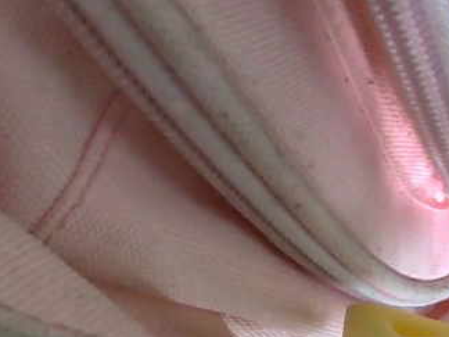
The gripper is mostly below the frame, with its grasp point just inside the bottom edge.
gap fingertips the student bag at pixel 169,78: 47 mm.
